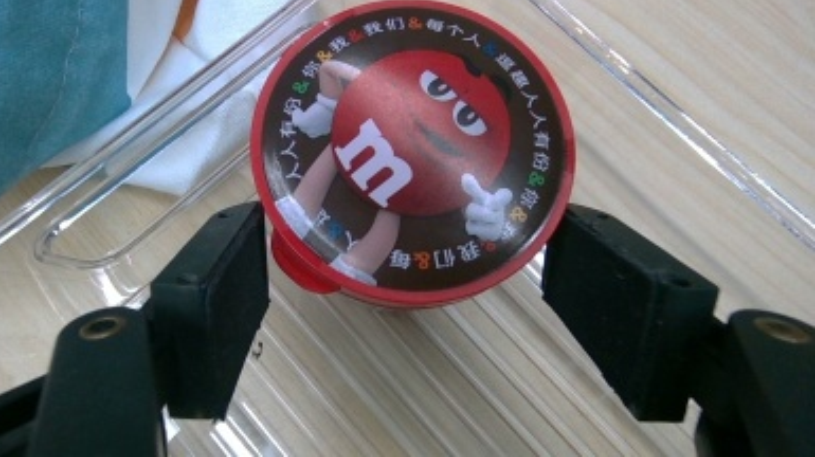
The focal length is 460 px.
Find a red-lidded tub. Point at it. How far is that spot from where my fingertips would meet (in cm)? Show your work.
Where the fingertips would meet: pixel (401, 229), depth ≈ 11.2 cm
Red-lidded tub: pixel (411, 149), depth ≈ 7.1 cm
Forward = object depth − fingertip depth = 7.1 − 11.2 = -4.1 cm
Right of the fingertips ≈ -0.2 cm
Down from the fingertips ≈ -1.5 cm
Total distance = √(forward² + right² + down²) = √((-4.1)² + (-0.2)² + (-1.5)²) = 4.4 cm
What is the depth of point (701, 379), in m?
0.07
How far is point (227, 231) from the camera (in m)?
0.08
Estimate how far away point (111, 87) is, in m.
0.14
